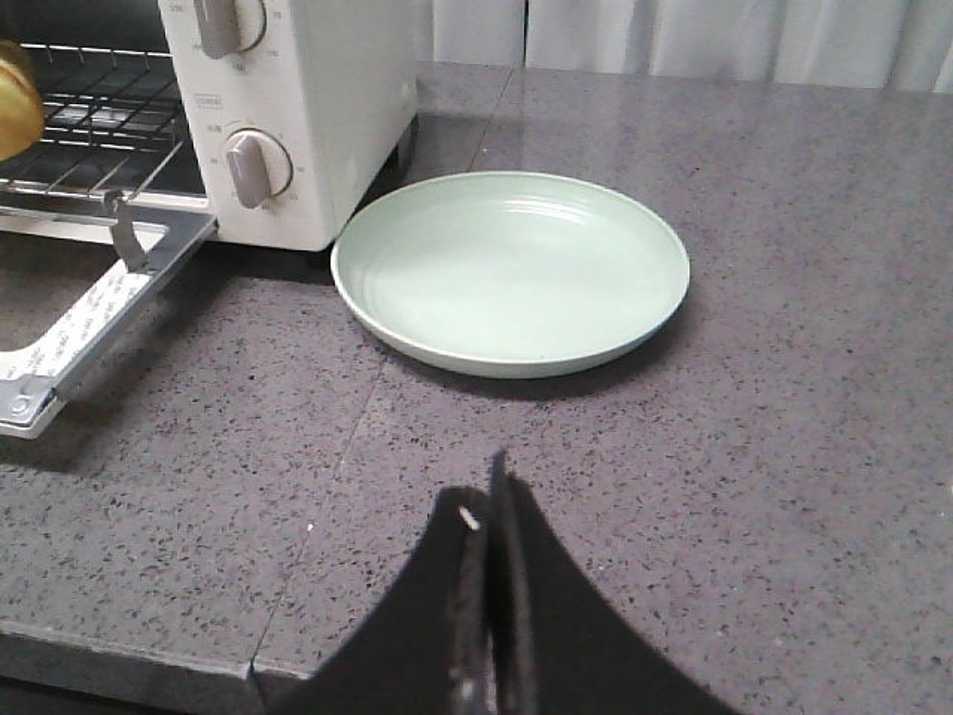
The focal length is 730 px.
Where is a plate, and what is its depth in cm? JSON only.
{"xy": [487, 274], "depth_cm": 43.2}
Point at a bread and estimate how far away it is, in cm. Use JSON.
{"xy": [21, 103], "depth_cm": 37.3}
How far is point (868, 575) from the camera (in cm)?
27.8
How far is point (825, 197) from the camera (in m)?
0.52
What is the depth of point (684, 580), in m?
0.28
